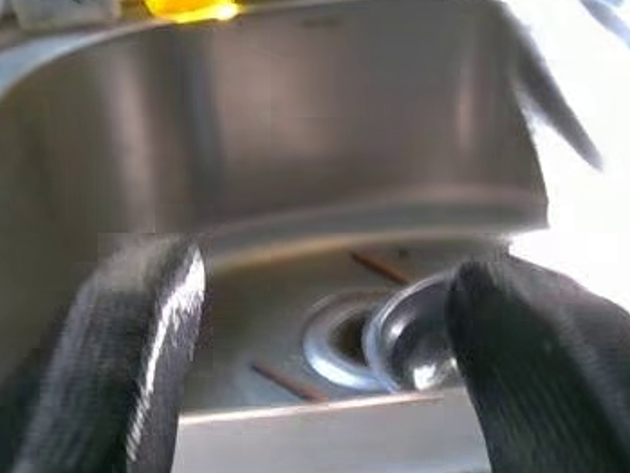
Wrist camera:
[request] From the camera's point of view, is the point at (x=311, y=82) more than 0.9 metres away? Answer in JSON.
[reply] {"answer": false}
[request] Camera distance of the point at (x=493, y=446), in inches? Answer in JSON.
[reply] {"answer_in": 3.7}
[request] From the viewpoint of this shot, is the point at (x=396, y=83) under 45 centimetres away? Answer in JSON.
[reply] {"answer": false}
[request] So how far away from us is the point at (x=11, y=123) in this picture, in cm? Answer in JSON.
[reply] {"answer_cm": 39.7}
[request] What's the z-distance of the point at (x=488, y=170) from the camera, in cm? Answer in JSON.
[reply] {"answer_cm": 60.5}
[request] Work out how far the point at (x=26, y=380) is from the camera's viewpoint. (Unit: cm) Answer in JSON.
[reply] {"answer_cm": 6.6}
